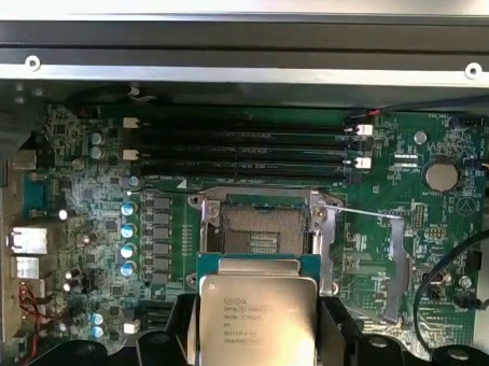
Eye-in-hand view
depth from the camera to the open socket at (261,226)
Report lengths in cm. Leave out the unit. 28.0
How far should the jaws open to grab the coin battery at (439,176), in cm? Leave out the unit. 2.3
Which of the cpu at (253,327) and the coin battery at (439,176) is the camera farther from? coin battery
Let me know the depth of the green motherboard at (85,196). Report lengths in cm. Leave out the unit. 29.3
